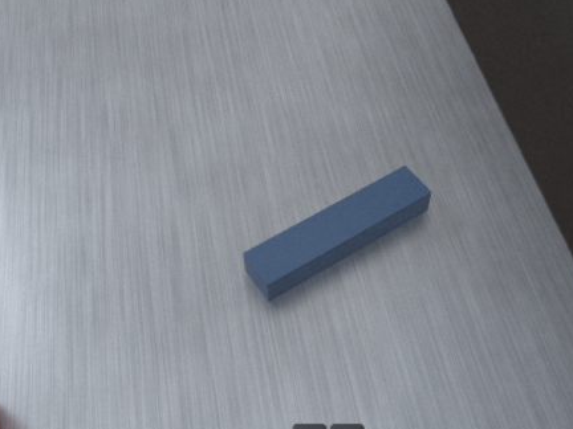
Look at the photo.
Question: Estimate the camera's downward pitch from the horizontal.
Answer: 53°

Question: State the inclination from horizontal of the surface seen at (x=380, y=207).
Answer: 0°

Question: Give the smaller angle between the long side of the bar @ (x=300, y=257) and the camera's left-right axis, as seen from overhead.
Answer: 33°

